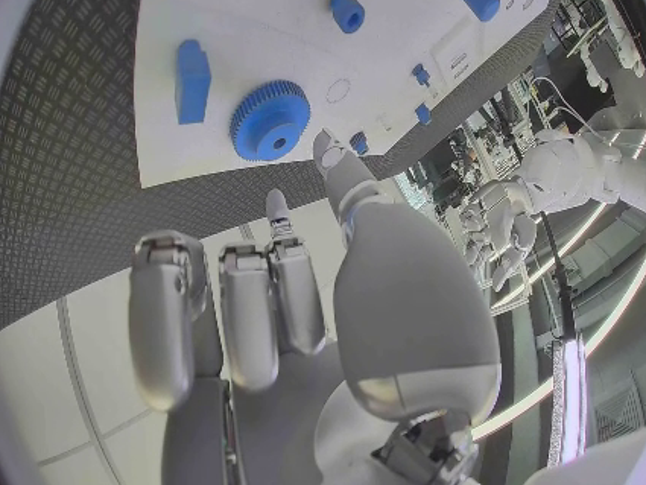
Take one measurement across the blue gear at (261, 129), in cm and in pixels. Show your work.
Actual size ~ 5.8 cm
Endpoints: (238, 153), (302, 90)
Size in the image = sqrt((302 - 238)**2 + (153 - 90)**2) = 90 px
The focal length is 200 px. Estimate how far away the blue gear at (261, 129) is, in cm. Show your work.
Depth = focal length * actual size / size in the image = 200 * 5.8 / 90 = 12.9 cm
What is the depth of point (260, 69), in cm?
10.3
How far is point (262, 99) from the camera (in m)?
0.113
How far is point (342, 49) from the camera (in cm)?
12.3
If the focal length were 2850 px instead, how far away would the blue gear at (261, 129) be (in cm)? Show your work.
Depth = focal length * actual size / size in the image = 2850 * 5.8 / 90 = 183.7 cm
